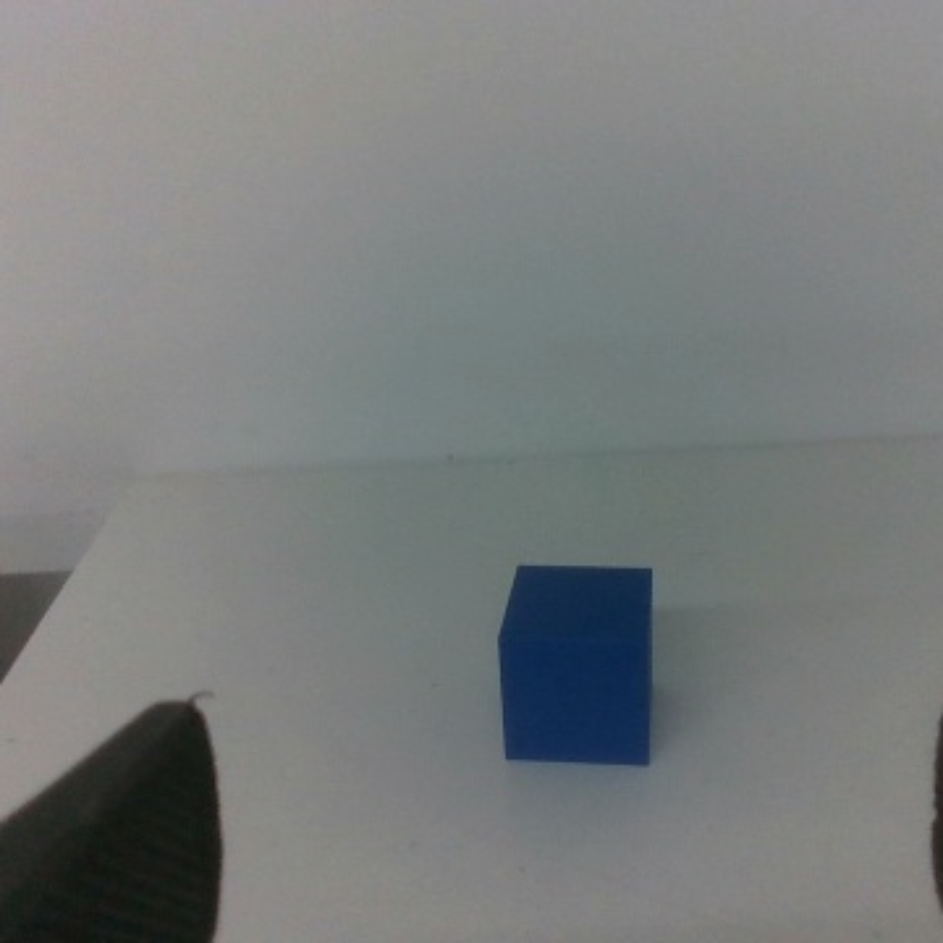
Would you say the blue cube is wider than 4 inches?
nope
